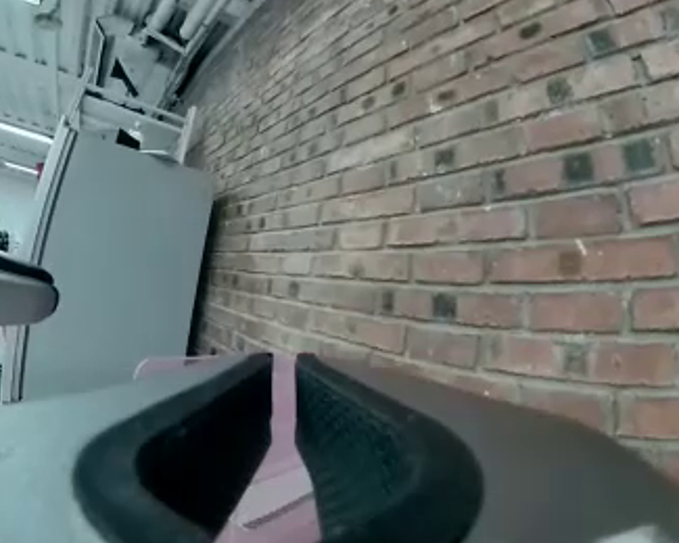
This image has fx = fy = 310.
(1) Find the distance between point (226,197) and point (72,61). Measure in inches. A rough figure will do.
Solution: 109 inches
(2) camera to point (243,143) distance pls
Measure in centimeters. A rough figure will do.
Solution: 105 centimeters
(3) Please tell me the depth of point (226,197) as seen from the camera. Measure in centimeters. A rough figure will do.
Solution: 108 centimeters
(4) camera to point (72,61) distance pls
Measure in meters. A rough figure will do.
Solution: 1.88 meters
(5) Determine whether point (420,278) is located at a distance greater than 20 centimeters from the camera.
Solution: yes
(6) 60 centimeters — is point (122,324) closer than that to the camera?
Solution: no
